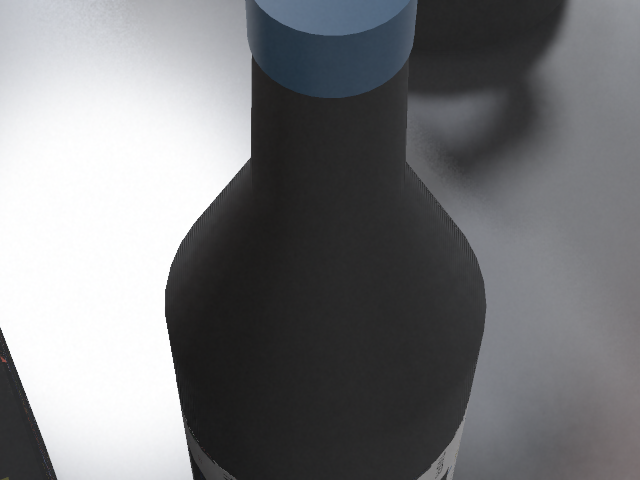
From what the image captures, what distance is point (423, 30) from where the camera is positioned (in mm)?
608

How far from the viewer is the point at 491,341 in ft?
1.808

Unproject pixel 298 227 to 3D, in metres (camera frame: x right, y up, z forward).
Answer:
(-0.004, 0.002, 0.293)

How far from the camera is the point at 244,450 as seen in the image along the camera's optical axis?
13.49 inches

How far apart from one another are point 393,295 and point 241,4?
34.9 cm

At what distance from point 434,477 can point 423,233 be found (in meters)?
0.090

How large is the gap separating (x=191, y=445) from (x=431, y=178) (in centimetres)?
23.6

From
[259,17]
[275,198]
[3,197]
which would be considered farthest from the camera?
[3,197]

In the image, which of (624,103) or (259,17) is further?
(624,103)

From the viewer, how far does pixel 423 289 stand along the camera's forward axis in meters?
0.315

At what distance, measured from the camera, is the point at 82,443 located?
529mm

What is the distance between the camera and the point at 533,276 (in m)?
0.566

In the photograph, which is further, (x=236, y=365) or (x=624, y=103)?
(x=624, y=103)

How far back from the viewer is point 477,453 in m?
0.528

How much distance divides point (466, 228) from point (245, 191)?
281 mm

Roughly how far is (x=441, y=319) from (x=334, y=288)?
0.033m

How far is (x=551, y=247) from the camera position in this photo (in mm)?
573

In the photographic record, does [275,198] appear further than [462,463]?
No

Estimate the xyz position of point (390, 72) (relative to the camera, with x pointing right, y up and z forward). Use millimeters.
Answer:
(12, 29, 257)

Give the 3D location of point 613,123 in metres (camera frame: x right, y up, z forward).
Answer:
(0.120, 0.048, 0.604)

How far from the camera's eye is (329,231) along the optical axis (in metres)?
0.292

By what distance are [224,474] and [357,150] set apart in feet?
0.407

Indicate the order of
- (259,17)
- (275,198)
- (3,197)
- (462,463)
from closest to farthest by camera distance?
(259,17) → (275,198) → (462,463) → (3,197)
